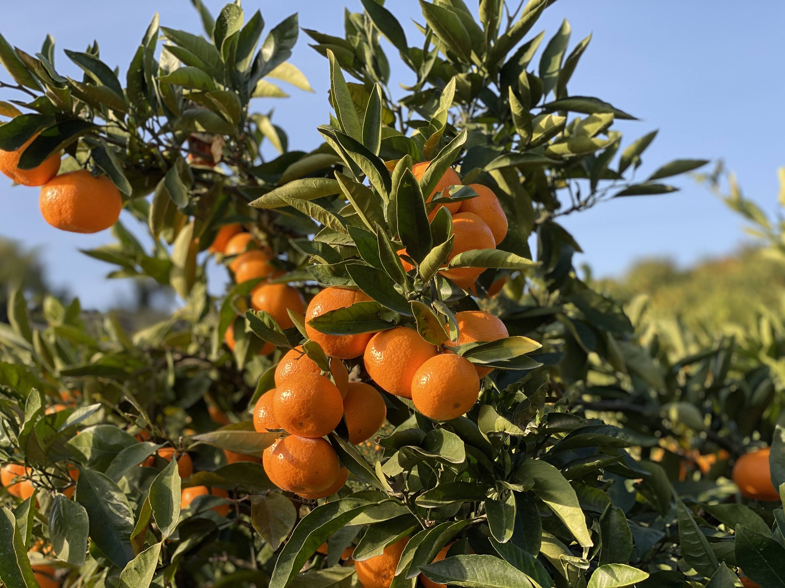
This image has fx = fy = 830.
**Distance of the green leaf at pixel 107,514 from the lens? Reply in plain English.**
From the lens, the green leaf at pixel 107,514 is about 57.2 cm away.

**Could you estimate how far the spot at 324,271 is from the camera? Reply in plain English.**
The distance from the camera to the spot at 324,271 is 52.6 cm.

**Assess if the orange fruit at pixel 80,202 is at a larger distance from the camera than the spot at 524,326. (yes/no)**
No

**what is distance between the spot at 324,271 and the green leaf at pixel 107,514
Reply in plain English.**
The vector from the spot at 324,271 to the green leaf at pixel 107,514 has a length of 23.1 cm.

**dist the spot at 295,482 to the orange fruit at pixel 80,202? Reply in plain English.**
The 3D distance between the spot at 295,482 and the orange fruit at pixel 80,202 comes to 27.4 cm.

